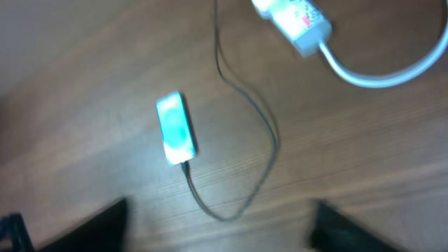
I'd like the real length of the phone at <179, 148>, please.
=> 15.5 cm.
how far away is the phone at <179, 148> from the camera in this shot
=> 47.7 cm.
